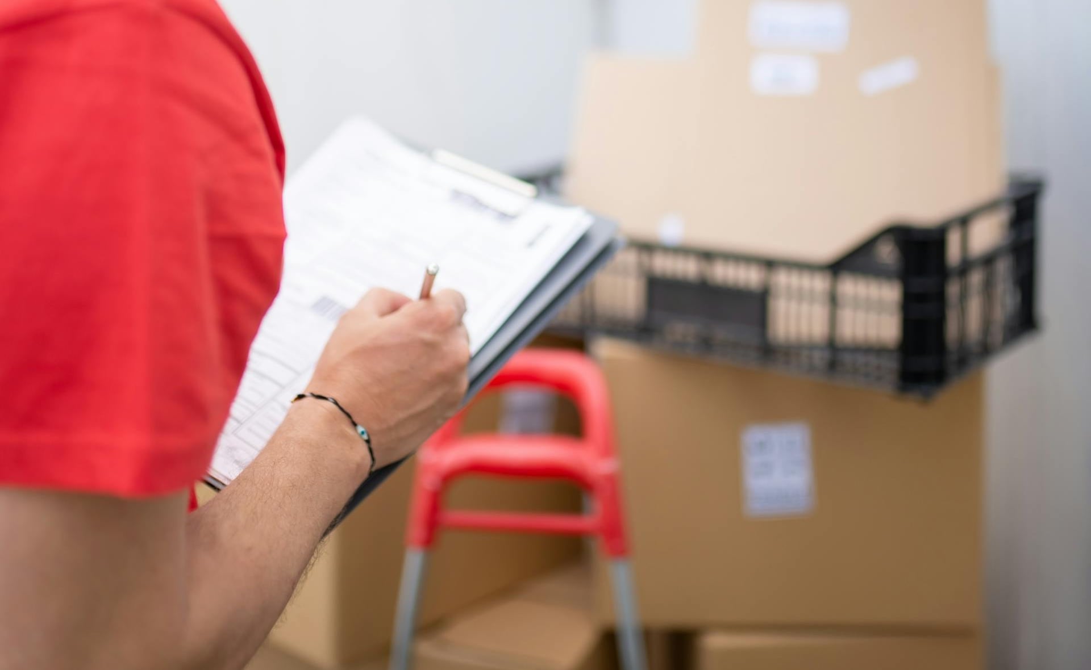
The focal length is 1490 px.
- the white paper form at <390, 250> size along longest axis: 30 centimetres
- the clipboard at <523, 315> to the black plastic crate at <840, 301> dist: 66 centimetres
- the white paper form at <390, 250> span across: 18 centimetres
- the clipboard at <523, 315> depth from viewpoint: 103 centimetres
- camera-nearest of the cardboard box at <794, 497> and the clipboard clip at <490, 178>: the clipboard clip
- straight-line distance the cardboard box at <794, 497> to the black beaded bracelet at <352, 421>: 83 centimetres
